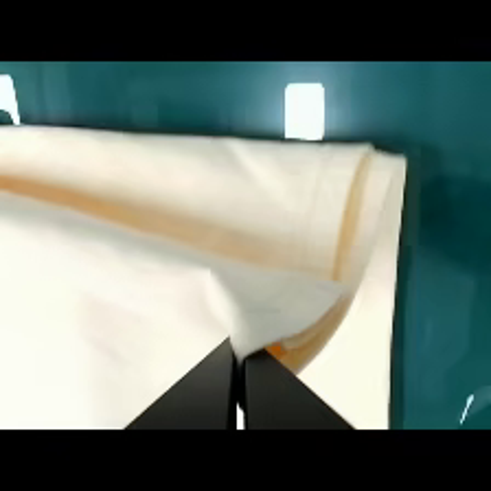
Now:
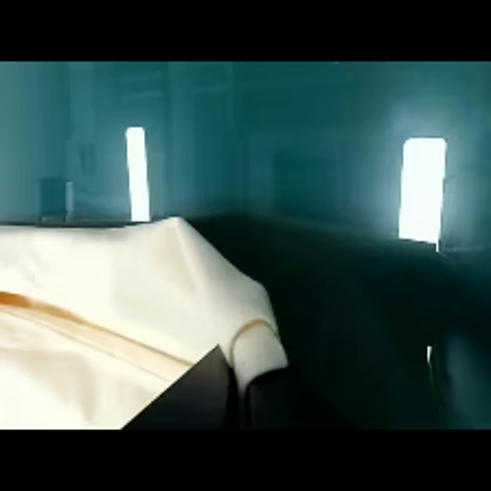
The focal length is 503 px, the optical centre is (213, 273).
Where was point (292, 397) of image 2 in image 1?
on the gripper
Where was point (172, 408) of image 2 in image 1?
on the gripper
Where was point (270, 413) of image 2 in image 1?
on the gripper
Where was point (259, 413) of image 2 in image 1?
on the gripper
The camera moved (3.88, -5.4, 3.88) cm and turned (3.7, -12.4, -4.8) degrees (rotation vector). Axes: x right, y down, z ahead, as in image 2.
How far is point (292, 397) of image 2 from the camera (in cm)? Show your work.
Same point in image 1: it moves with the camera, so can't triangulate
Depth by eye ~ 11.8 cm
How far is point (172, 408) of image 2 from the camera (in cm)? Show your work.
Same point in image 1: it moves with the camera, so can't triangulate
Depth by eye ~ 11.4 cm
